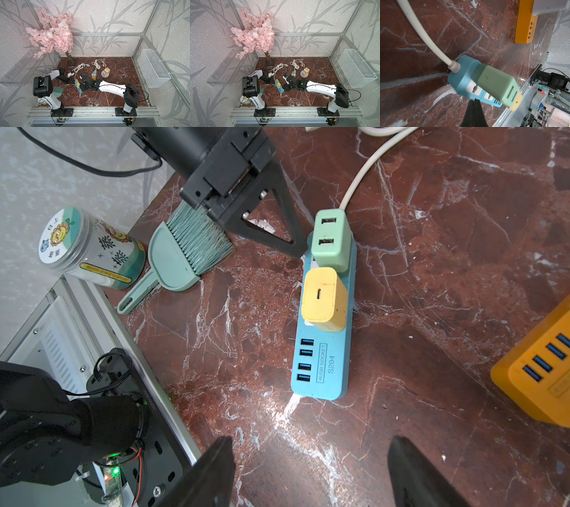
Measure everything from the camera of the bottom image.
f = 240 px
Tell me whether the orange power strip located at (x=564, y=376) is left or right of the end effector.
right
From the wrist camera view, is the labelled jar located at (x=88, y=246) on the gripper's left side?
yes
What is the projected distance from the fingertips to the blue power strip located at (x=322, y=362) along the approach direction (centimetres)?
11.3 centimetres
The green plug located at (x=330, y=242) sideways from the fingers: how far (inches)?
right 0.5 inches
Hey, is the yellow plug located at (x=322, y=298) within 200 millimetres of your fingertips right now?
yes
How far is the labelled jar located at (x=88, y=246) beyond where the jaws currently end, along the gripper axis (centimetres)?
23.9 centimetres
